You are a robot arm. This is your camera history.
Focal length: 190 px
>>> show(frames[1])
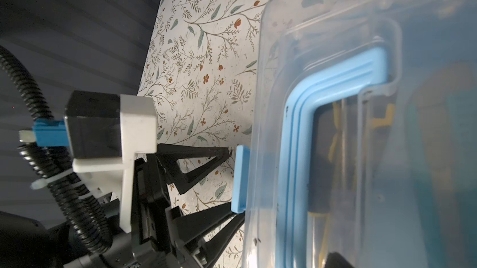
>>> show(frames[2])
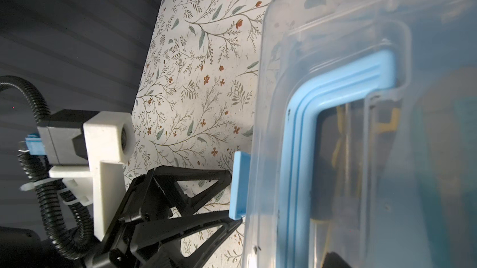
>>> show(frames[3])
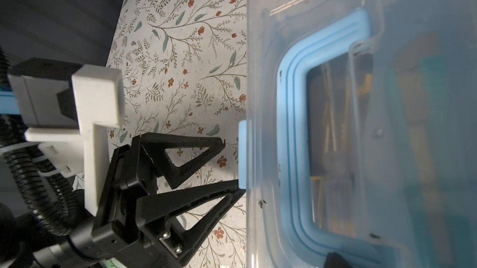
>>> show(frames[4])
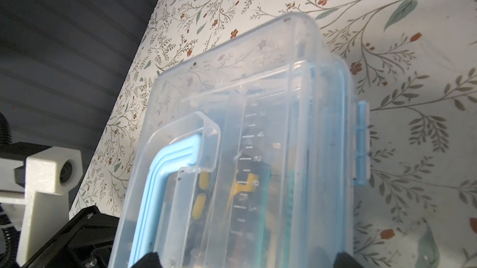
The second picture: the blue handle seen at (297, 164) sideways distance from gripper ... 0.03 meters to the right
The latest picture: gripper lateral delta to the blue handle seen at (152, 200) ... 0.06 meters to the left
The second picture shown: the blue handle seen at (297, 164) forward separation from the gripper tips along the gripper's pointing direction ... 0.03 meters
